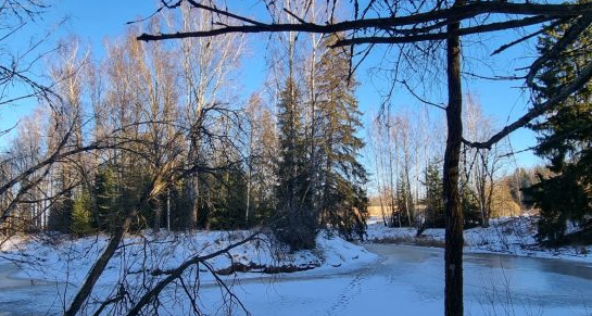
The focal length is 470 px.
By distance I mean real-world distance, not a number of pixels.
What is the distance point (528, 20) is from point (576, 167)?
21.3 meters

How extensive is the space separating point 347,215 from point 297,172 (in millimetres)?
8497

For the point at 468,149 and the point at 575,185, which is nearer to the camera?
the point at 468,149

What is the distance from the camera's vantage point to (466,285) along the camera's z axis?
519 inches

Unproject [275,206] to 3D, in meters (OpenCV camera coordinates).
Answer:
(-0.51, 1.19, 11.28)

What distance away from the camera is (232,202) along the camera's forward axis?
781 centimetres

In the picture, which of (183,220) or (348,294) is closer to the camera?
(183,220)

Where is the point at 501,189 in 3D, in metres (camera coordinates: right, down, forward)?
(22.52, 3.50, 52.69)

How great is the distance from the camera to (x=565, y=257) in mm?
20773

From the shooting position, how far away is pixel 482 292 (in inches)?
470

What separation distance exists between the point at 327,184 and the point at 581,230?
483 inches

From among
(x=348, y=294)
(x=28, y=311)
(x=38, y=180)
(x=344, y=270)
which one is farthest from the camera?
(x=344, y=270)

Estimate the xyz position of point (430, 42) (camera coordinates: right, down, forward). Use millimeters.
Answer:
(738, -633, 2643)

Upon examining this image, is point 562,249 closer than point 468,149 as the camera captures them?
No

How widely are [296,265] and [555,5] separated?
710 inches

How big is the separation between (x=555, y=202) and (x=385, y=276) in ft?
35.8

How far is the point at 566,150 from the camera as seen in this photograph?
21.8m

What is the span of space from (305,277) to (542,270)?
8.16 m

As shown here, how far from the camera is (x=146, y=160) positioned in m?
7.21

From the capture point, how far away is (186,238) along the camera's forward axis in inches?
289

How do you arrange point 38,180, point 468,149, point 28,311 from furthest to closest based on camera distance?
point 28,311
point 38,180
point 468,149

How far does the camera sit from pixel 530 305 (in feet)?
33.7

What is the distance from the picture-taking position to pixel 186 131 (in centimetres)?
748
